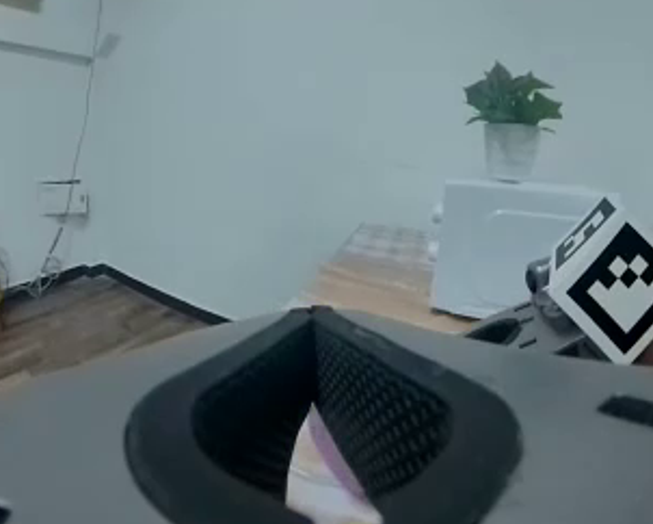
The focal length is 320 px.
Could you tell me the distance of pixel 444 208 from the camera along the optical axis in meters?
0.559

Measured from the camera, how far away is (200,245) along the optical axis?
167.8 centimetres

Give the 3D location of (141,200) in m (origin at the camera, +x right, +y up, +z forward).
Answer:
(-1.087, 0.311, 1.739)

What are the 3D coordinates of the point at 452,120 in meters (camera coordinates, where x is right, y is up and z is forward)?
(0.483, 0.500, 1.095)

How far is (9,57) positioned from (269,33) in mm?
1480

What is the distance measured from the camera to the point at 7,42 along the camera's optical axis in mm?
993

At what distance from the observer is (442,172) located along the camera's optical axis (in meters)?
1.174

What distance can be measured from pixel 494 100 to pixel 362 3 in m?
0.922

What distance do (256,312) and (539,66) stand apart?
165.0 cm

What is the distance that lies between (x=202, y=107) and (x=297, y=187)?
653mm

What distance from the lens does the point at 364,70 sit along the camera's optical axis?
1.124m

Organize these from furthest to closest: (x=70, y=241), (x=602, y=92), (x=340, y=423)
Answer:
(x=70, y=241) > (x=602, y=92) > (x=340, y=423)

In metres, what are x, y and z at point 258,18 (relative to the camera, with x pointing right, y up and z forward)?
(-0.306, 1.079, 1.169)

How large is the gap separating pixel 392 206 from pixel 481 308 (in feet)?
2.487

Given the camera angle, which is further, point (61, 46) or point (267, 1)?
point (61, 46)

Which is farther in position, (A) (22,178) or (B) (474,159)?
(A) (22,178)

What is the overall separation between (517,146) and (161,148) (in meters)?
1.695

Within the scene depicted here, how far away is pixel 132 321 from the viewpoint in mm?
1694

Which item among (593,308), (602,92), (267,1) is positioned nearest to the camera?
(593,308)

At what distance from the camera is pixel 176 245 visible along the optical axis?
5.723ft

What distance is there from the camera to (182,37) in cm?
131.9

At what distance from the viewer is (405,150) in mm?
1188

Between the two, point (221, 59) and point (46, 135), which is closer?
point (221, 59)
